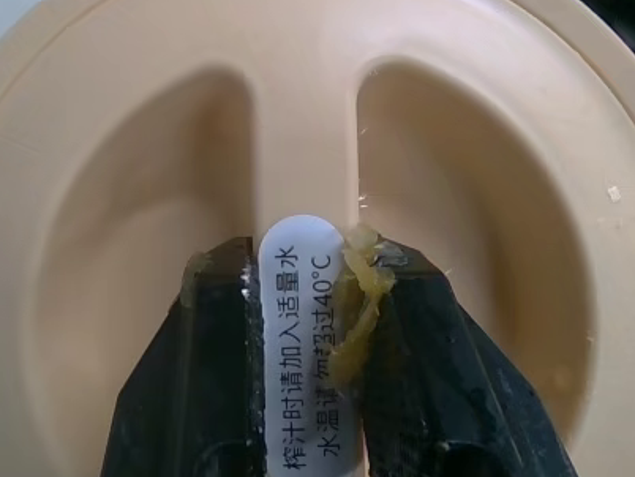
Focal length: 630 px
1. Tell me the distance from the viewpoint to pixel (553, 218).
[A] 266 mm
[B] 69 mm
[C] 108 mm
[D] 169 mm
C
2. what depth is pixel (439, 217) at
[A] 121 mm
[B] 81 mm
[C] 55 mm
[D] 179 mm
A
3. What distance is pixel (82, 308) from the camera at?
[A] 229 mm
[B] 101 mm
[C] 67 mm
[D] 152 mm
B
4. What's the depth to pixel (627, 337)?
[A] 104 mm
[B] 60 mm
A
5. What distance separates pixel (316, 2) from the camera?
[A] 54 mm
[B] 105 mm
B
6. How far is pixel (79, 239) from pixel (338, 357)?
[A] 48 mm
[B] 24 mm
A
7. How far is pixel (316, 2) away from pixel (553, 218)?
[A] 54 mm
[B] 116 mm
A
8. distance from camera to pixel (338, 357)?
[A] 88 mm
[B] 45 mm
A
